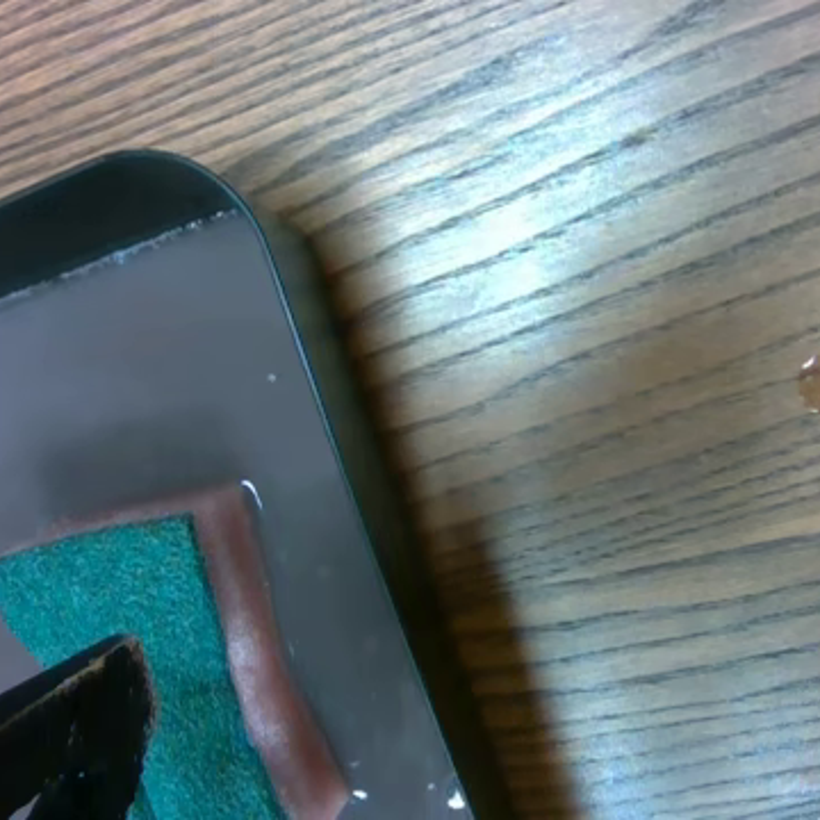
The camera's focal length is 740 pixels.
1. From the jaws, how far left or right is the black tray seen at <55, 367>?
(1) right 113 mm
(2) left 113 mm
2
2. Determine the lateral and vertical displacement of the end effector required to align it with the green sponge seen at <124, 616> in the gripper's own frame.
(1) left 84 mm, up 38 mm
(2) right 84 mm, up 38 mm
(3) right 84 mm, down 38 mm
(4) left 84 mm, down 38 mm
4
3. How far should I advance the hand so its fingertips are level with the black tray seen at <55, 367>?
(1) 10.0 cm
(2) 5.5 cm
1
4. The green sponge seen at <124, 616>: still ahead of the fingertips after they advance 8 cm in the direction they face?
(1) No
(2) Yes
1
